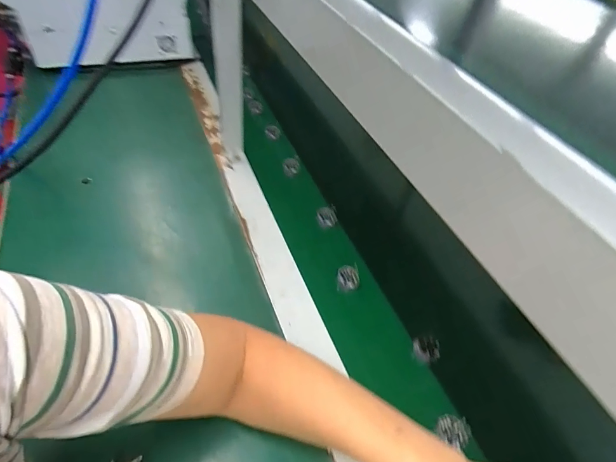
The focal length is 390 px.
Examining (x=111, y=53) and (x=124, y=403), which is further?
(x=111, y=53)

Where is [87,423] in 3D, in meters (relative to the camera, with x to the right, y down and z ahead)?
(-0.144, 0.125, 0.254)

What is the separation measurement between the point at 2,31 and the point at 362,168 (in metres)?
0.87

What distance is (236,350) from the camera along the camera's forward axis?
346mm

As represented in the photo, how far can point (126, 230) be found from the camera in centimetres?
57.1

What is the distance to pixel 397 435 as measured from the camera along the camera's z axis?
310 mm

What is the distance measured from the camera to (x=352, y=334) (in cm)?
49.3

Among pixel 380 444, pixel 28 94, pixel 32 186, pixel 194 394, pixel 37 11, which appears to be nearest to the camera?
pixel 380 444

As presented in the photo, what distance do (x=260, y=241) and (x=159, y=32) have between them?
1.848ft

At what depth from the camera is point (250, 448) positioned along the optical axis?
1.304 feet

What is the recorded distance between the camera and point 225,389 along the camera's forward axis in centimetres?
35.3

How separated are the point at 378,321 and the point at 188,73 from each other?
0.67 m

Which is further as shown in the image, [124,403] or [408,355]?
[408,355]

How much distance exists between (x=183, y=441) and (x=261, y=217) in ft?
0.95

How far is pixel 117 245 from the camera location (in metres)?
0.56

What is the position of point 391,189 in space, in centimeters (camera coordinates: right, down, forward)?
(22.4, -11.2, 105.0)

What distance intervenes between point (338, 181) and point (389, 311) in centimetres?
61.5

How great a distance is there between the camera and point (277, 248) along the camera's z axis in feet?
1.72

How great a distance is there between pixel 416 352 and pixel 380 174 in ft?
2.13

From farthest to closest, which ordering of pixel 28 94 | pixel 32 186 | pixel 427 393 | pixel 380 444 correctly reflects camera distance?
pixel 28 94 > pixel 32 186 > pixel 427 393 > pixel 380 444

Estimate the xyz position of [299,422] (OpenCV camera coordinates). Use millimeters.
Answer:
(-7, 158, 321)

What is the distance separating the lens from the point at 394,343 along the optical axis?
45.3 centimetres

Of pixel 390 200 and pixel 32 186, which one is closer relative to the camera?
pixel 32 186
